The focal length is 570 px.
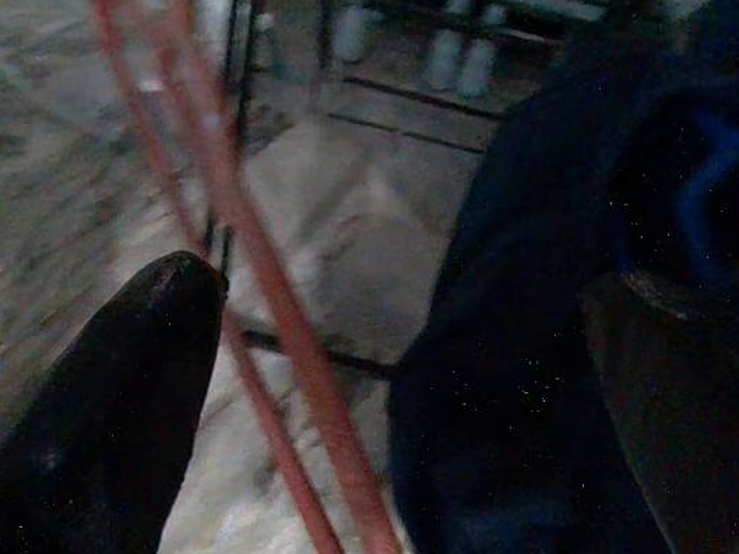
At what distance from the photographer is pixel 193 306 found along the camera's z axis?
0.287ft

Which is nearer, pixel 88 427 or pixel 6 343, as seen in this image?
pixel 88 427

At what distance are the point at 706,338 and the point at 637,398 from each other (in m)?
0.018

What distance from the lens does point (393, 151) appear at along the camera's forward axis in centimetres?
118.8

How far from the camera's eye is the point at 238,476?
30.40 inches

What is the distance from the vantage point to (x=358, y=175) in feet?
3.711

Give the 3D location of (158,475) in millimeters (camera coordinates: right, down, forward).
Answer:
(-28, 26, 74)

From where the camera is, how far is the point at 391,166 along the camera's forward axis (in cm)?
116.2

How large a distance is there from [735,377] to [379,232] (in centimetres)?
98.7

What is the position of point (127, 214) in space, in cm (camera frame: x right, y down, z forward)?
(-42.7, -11.1, 99.3)

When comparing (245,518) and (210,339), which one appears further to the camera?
(245,518)

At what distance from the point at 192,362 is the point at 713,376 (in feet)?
0.235

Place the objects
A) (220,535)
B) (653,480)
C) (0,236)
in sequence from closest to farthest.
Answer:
(653,480) < (220,535) < (0,236)

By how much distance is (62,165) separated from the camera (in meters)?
1.030

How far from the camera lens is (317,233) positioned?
3.374ft

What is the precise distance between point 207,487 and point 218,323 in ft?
2.428

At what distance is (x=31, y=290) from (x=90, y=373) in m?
0.968

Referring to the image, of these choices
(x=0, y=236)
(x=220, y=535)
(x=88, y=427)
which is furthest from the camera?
(x=0, y=236)

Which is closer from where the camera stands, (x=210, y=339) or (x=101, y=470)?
(x=101, y=470)

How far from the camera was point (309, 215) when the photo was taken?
41.36 inches

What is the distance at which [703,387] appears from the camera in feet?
0.235

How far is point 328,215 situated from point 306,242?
0.258ft

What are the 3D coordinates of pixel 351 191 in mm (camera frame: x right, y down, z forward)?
(-35, -166, 1102)
